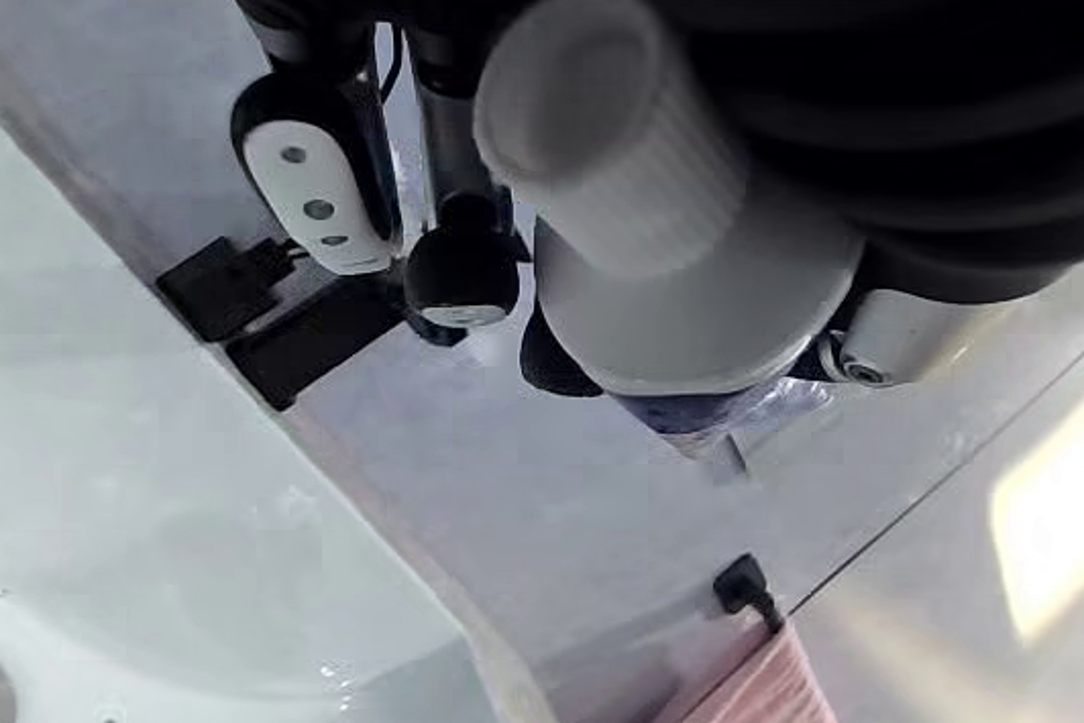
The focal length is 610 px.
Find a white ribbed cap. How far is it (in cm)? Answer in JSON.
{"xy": [598, 127], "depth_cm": 5.6}
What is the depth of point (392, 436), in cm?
43.6
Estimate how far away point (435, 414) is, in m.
0.45
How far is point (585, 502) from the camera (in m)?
0.52
